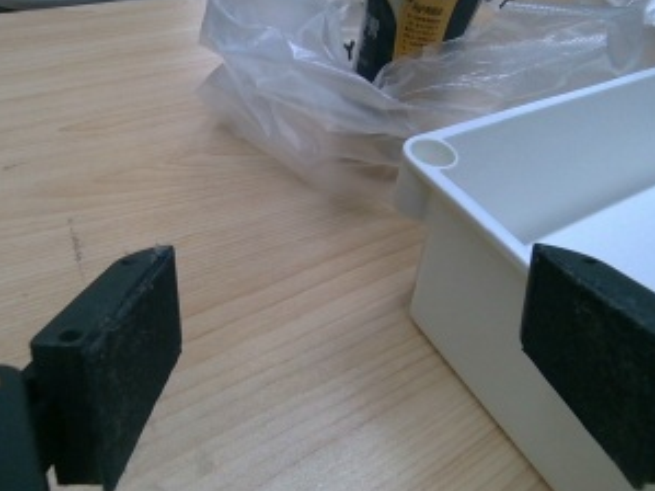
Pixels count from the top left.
Query: What is the distance between the camera and the spot at pixel (220, 222)?
[A] 0.435 m [B] 0.241 m
Result: [B]
Query: Can you tell how far the spot at pixel (430, 198) is from the camera?
[A] 0.629 m [B] 0.321 m [C] 0.084 m [D] 0.164 m
Result: [D]
Query: Work out how far the spot at pixel (93, 426) is from the camera's viewpoint.
[A] 0.104 m [B] 0.168 m [C] 0.064 m [D] 0.272 m
Result: [C]
Query: Next: the spot at pixel (331, 77) or the spot at pixel (303, 483), which is closer to the camera?
[A] the spot at pixel (331, 77) [B] the spot at pixel (303, 483)
Result: [B]
Query: Give an estimate of the distance between the spot at pixel (44, 161) and the spot at pixel (93, 426).
[A] 0.460 m [B] 0.240 m
Result: [B]
